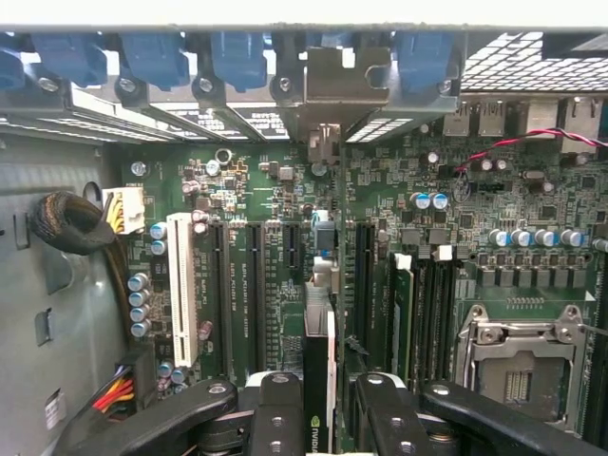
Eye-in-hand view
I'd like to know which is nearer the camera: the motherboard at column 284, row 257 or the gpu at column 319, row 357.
The gpu.

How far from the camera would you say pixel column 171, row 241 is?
7.9 inches.

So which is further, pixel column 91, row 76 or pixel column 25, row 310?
Pixel column 25, row 310.

